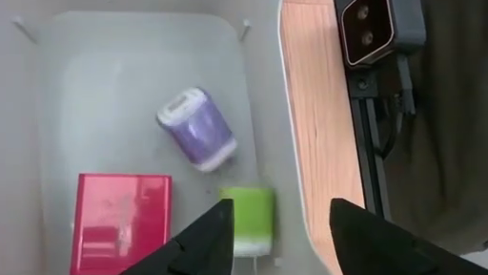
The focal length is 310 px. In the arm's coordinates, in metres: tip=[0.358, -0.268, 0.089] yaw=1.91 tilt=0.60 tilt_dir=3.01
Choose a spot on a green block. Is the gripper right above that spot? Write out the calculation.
Green block: pixel (250, 217)
Going straight down, the gripper lands at: (238, 210)
Gap right in the image ≈ 0.007 m
Gap up in the image ≈ -0.004 m
Image right, in the arm's axes = (cos(yaw), sin(yaw)) = (cos(1.91), sin(1.91)) = (-0.333, 0.943)
Image up, in the arm's axes = (-sin(yaw), cos(yaw)) = (-0.943, -0.333)
Move = gap right × image right + gap up × image up = 0.007 × (-0.333, 0.943) + (-0.004) × (-0.943, -0.333) = (0.001, 0.008) m
Goal = tip + move = (0.358, -0.268) + (0.001, 0.008) = (0.359, -0.260) m
Distance to move = √(0.001² + 0.008²) = 0.008 m
Lined up (within 0.02 m)? 0.008 < 0.02, so yes
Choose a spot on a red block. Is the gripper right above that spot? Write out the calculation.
Red block: pixel (123, 222)
Going straight down, the gripper lands at: (238, 210)
Gap right in the image ≈ -0.057 m
Gap up in the image ≈ -0.006 m
Image right, in the arm's axes = (cos(yaw), sin(yaw)) = (cos(1.91), sin(1.91)) = (-0.333, 0.943)
Image up, in the arm's axes = (-sin(yaw), cos(yaw)) = (-0.943, -0.333)
Move = gap right × image right + gap up × image up = -0.057 × (-0.333, 0.943) + (-0.006) × (-0.943, -0.333) = (0.025, -0.052) m
Goal = tip + move = (0.358, -0.268) + (0.025, -0.052) = (0.383, -0.320) m
Distance to move = √(0.025² + (-0.052)²) = 0.058 m
Lined up (within 0.02 m)? 0.058 ≥ 0.02, so no
